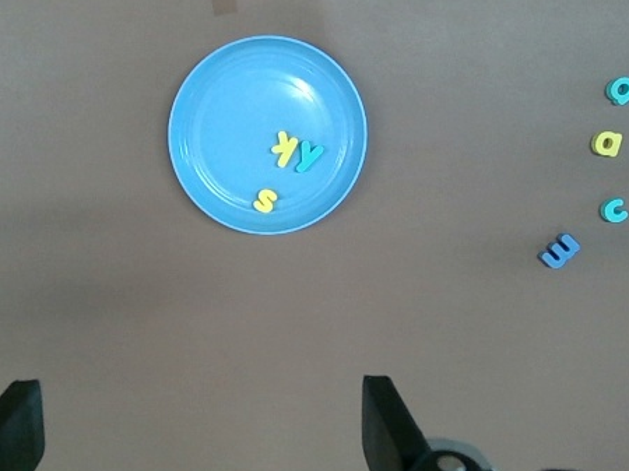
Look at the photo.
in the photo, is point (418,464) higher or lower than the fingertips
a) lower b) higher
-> a
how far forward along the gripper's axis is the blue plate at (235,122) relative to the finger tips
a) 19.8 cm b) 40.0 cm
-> b
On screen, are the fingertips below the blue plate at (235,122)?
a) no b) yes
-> b
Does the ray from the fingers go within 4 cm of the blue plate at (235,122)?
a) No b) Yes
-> a
